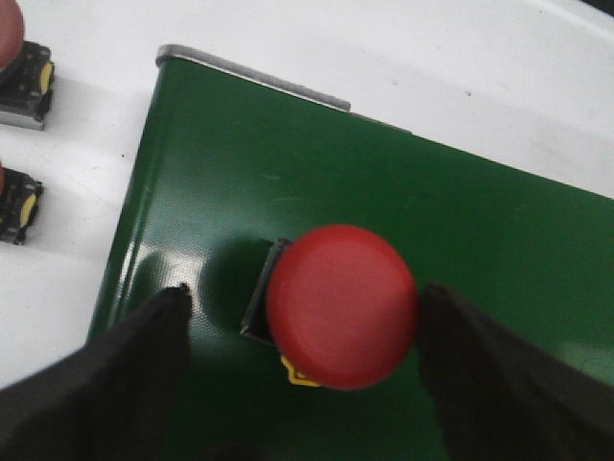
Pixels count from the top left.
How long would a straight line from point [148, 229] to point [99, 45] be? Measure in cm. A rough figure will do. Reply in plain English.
The distance separating point [148, 229] and point [99, 45] is roughly 12 cm.
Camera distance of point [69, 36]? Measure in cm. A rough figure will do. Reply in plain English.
The depth of point [69, 36] is 24 cm.
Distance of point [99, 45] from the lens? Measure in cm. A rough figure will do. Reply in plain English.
Relative to the camera, point [99, 45] sits at a depth of 24 cm.
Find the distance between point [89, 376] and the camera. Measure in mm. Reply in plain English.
Measured from the camera, point [89, 376] is 76 mm away.
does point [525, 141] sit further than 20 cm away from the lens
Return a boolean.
true
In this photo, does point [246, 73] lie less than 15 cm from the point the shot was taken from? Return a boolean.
false
